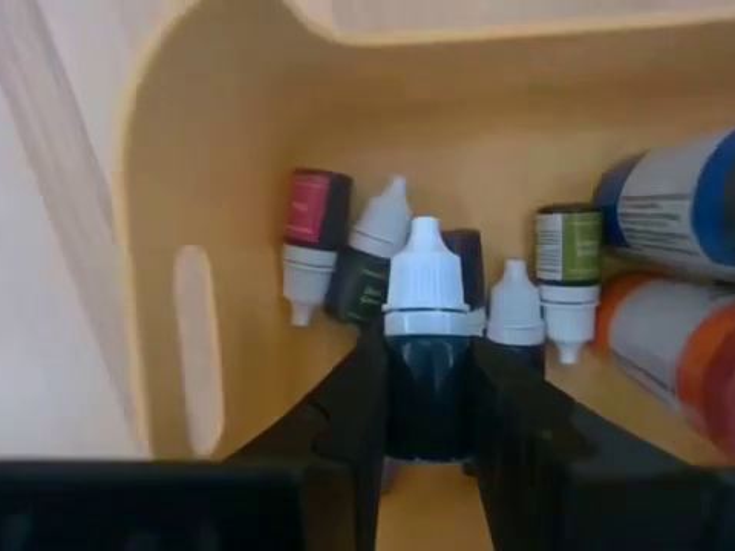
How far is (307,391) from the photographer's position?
0.163 meters

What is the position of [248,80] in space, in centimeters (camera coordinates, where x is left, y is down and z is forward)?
(2.6, -4.3, 11.0)

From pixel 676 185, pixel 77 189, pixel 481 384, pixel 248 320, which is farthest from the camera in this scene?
pixel 77 189

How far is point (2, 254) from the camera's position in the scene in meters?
0.167

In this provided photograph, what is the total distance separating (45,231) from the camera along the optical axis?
0.165 meters

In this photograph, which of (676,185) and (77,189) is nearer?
(676,185)

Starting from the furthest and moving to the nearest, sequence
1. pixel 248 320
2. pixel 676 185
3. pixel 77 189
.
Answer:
pixel 77 189 > pixel 248 320 > pixel 676 185

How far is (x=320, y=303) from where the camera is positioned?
0.155 metres

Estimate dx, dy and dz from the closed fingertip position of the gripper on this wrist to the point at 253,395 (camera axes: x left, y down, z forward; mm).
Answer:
(44, 14, 26)

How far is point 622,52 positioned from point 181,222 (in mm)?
105

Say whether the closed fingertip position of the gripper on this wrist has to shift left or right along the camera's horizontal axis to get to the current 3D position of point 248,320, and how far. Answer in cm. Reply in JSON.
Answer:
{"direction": "left", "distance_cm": 4.5}

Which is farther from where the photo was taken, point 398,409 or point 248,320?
point 248,320

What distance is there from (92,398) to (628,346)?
6.60 inches

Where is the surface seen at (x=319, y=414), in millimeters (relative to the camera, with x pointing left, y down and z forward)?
(6, 19, 68)

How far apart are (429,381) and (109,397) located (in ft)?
0.418

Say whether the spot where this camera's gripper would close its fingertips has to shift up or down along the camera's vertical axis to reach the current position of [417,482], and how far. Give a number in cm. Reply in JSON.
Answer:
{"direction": "down", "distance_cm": 4.6}

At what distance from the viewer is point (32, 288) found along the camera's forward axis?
0.167m

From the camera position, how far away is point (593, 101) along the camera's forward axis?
0.146 metres

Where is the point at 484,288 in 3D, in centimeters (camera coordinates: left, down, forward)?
(-3.4, 0.4, 14.6)

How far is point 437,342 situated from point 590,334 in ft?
0.256

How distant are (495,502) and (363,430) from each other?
0.118 ft

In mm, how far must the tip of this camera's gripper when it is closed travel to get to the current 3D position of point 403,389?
20

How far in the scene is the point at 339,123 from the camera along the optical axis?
0.496ft

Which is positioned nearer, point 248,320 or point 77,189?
point 248,320

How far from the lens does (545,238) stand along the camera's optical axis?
0.481 feet

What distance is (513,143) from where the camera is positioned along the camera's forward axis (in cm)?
15.1

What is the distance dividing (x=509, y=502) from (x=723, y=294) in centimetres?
7.1
